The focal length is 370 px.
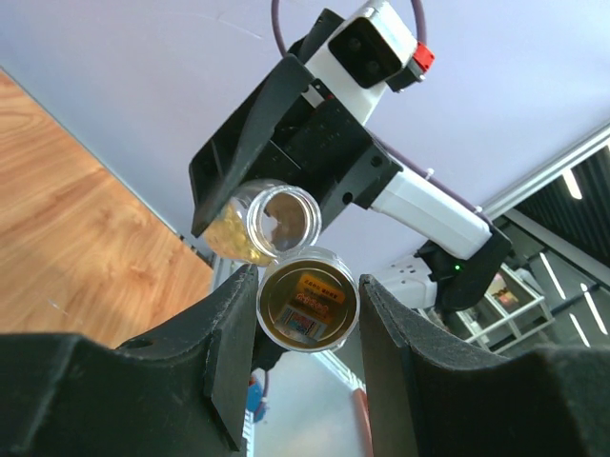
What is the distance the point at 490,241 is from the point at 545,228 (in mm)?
4710

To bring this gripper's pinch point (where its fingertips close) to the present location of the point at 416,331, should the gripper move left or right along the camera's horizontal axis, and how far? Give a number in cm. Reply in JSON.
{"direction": "right", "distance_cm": 2.5}

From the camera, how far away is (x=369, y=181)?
25.6 centimetres

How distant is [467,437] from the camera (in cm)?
5.2

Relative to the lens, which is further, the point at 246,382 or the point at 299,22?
the point at 299,22

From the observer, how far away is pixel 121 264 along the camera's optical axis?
501 millimetres

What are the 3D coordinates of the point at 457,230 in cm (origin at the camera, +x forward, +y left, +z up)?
(45.1, -17.8, 0.1)

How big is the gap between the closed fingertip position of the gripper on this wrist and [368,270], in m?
0.729

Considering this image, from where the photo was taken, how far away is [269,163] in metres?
0.259

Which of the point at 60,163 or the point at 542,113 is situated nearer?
the point at 60,163

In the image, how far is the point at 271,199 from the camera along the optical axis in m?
0.184

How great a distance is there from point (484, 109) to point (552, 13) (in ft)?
0.611

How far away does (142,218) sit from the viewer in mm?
614

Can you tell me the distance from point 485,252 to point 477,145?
1.184 ft

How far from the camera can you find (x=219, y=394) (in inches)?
3.43

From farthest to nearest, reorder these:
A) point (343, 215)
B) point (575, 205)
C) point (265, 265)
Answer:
point (575, 205) → point (343, 215) → point (265, 265)

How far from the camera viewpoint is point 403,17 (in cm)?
62.4

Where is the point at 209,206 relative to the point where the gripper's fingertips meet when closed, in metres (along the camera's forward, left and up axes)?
(0.049, 0.053, 0.032)

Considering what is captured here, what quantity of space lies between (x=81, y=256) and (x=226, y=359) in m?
0.436

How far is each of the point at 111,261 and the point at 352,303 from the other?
0.445m

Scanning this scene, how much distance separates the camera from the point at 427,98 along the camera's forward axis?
0.696m

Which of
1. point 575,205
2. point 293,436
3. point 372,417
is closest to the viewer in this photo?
point 372,417

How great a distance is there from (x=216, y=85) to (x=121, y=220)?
289mm

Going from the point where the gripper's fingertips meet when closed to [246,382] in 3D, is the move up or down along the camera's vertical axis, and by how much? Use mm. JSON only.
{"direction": "down", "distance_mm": 31}

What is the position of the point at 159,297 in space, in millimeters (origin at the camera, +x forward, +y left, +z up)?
(525, 214, -93)

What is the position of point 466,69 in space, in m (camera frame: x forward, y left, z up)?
(0.678, -0.286, 0.300)

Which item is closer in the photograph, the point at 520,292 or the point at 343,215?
the point at 343,215
